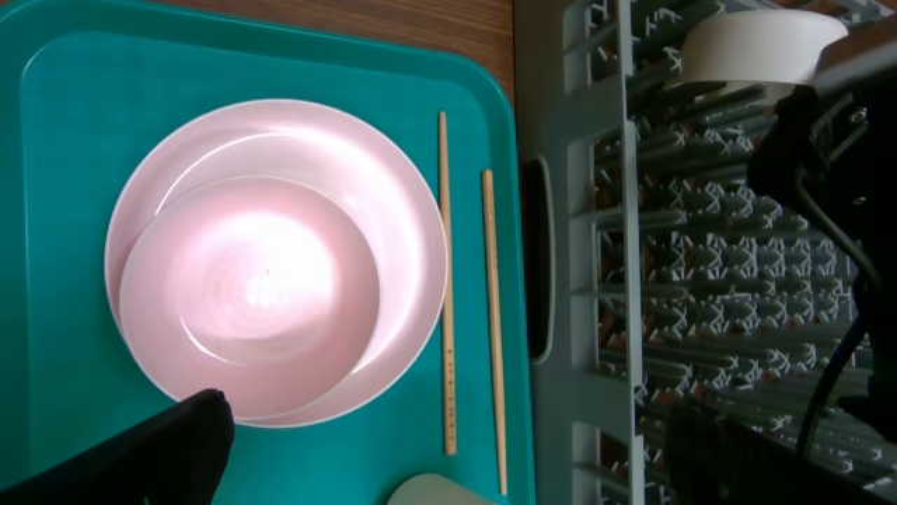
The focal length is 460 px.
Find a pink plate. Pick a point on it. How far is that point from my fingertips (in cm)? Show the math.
Where the fingertips would meet: pixel (445, 415), depth: about 9.5 cm
Pink plate: pixel (250, 302), depth: about 26.2 cm
Ahead = object depth - fingertip depth = 26.2 - 9.5 = 16.7 cm
Right of the fingertips: about -11.4 cm
Down from the fingertips: about -0.6 cm
Total distance = sqrt(ahead^2 + right^2 + down^2) = sqrt(16.7^2 + (-11.4)^2 + (-0.6)^2) = 20.2 cm
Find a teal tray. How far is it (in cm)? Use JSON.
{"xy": [119, 68], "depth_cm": 24.2}
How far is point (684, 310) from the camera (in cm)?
39.5
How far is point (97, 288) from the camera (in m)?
0.233
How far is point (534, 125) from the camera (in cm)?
34.2
